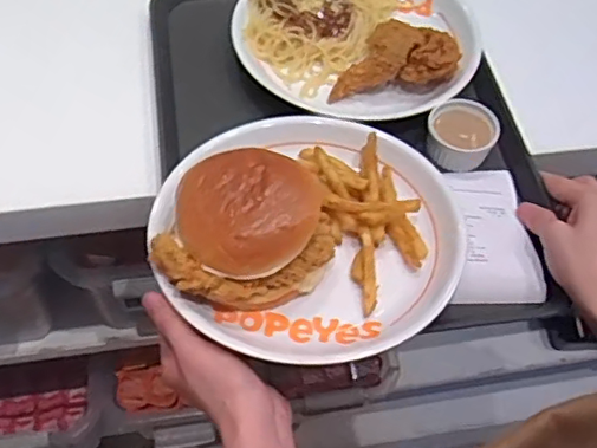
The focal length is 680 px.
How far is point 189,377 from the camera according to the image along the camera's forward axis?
0.43m

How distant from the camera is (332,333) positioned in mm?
450

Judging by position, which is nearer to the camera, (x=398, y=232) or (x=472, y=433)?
(x=398, y=232)

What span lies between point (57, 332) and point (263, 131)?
16.68 inches

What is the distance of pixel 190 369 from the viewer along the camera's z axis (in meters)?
0.43

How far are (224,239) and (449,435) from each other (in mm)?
1041

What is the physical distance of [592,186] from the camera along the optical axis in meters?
0.51

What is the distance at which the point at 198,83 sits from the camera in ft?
2.14

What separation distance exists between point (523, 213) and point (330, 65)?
0.715ft

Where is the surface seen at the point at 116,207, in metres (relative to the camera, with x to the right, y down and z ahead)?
(-0.146, -0.013, 0.545)

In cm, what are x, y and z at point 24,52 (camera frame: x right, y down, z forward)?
(-55.6, -34.7, 138.7)

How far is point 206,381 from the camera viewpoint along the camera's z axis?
0.42 meters

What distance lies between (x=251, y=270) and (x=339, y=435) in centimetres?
90.7

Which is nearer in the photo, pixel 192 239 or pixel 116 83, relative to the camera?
pixel 192 239

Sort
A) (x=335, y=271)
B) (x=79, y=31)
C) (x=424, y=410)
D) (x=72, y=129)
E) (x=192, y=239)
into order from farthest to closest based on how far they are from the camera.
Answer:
(x=72, y=129)
(x=79, y=31)
(x=424, y=410)
(x=335, y=271)
(x=192, y=239)

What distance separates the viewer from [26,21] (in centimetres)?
134.5

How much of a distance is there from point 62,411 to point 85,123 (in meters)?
0.78

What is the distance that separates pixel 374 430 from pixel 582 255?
877 millimetres

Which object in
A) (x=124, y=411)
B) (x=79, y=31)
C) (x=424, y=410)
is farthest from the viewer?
(x=79, y=31)

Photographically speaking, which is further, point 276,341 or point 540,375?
point 540,375

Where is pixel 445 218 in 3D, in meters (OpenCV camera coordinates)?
(0.112, -0.005, 0.517)

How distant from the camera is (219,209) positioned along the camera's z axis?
1.424 feet

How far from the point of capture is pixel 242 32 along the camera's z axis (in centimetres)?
61.9
